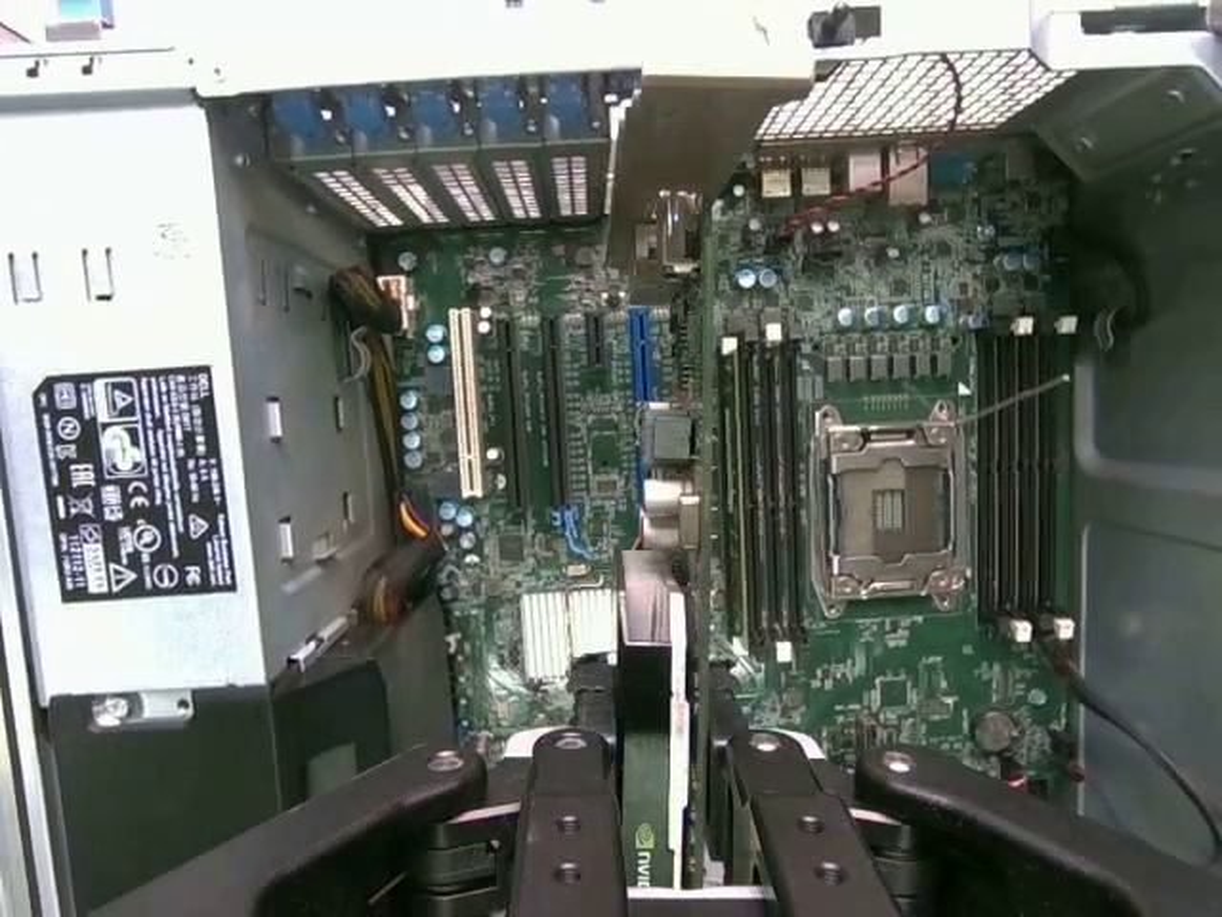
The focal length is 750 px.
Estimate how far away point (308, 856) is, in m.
0.080
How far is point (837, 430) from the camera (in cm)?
35.3
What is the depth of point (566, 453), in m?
0.352
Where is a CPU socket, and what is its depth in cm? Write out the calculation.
Pixel: (888, 486)
Edge pixels: (885, 425), (892, 597)
Size in the image = sqrt((892 - 885)^2 + (597 - 425)^2) = 172 px
Physical size ≈ 8.2 cm
Distance from the camera = focal length * physical size / size in the image = 750 * 8.2 / 172 = 35.8 cm
